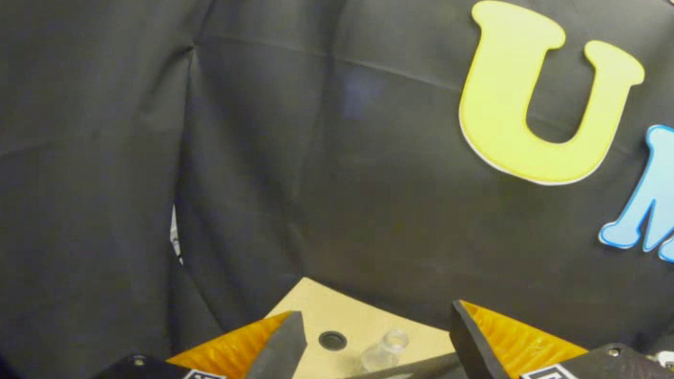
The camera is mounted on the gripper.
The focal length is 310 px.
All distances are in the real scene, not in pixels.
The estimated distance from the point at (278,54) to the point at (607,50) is 65.9 cm.
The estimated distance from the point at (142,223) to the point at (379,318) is 64.6 cm.
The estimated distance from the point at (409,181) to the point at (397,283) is 29.4 cm.
